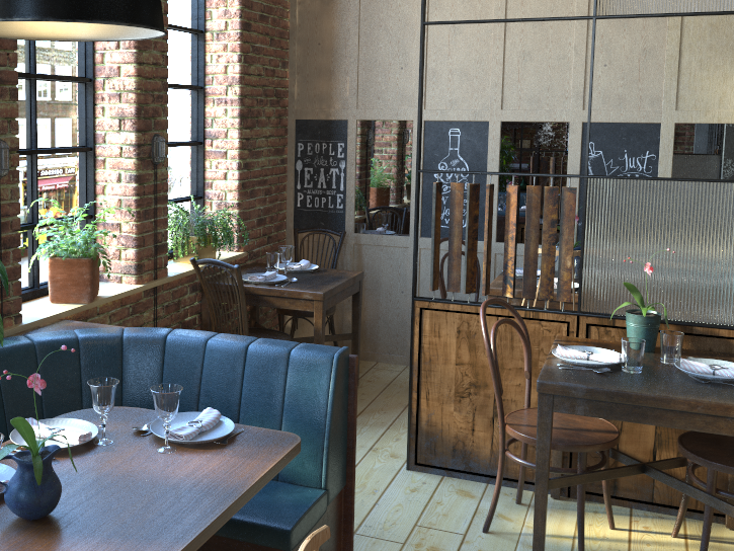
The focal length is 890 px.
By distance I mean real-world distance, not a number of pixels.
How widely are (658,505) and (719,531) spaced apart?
0.24 m

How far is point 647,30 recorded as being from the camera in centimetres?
541

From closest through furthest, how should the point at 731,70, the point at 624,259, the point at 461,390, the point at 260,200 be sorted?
the point at 624,259, the point at 461,390, the point at 731,70, the point at 260,200

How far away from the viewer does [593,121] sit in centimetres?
557

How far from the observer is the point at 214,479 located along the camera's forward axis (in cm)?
249

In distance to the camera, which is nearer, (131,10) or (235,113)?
(131,10)

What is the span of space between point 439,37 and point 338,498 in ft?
11.1

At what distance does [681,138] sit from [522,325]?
2.16 meters

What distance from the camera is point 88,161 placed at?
4323 mm

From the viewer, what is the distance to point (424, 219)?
5973 millimetres

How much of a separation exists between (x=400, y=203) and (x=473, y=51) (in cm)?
108

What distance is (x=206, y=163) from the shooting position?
549 cm

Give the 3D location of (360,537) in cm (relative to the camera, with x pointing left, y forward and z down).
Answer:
(3, 367, 104)

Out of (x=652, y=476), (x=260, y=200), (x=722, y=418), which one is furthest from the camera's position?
(x=260, y=200)

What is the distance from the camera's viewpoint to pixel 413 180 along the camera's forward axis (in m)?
5.94

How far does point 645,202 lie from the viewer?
391 cm

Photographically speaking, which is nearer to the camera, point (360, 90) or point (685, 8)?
point (685, 8)

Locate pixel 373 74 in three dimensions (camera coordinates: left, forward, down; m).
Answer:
(-0.04, 5.91, -1.33)

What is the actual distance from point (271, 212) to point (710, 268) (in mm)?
2939

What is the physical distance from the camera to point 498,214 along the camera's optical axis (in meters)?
5.83

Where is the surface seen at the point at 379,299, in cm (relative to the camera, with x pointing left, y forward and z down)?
(-8, 615, 16)

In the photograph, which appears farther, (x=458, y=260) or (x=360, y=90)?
(x=360, y=90)

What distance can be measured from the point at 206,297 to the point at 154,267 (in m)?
0.40
